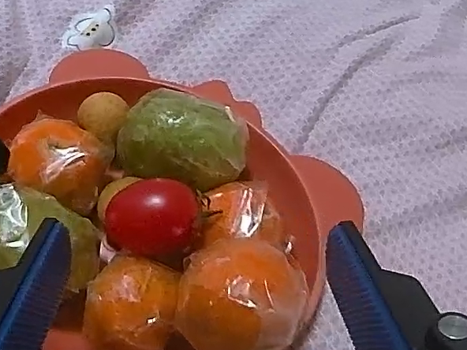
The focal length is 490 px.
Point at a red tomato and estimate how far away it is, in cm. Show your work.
Pixel: (152, 217)
Opposite edges: (107, 207), (197, 226)
Apparent size = sqrt((197 - 107)^2 + (226 - 207)^2) = 92 px
Physical size: about 3.2 cm
Depth = focal length * physical size / apparent size = 490 * 3.2 / 92 = 17.0 cm
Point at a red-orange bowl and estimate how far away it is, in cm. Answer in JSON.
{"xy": [310, 213], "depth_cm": 18.5}
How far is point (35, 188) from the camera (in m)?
0.18
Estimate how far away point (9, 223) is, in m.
0.15
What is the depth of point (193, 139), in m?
0.19
